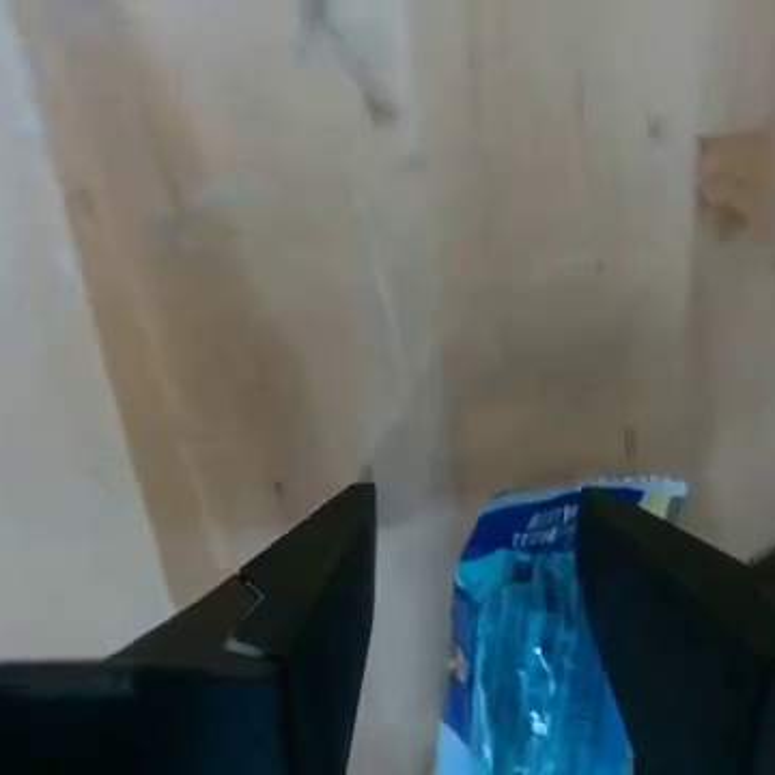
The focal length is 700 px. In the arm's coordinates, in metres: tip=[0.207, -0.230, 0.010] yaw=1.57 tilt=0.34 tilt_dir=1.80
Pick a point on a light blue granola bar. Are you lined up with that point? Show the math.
Light blue granola bar: at (532, 631)
Where the gripper would land: (479, 515)
Error right in the picture ≈ 0.004 m
Error up in the picture ≈ -0.015 m
Picture right, in the arm's axes = (cos(yaw), sin(yaw)) = (cos(1.57), sin(1.57)) = (0.001, 1.000)
Picture up, in the arm's axes = (-sin(yaw), cos(yaw)) = (-1.000, 0.001)
Move = error right · picture right + error up · picture up = 0.004 · (0.001, 1.000) + (-0.015) · (-1.000, 0.001) = (0.015, 0.004) m
New position = tip + move = (0.207, -0.230) + (0.015, 0.004) = (0.222, -0.226) m
Length of the move = √(0.015² + 0.004²) = 0.016 m
Lined up (within 0.02 m)? 0.016 < 0.02, so yes
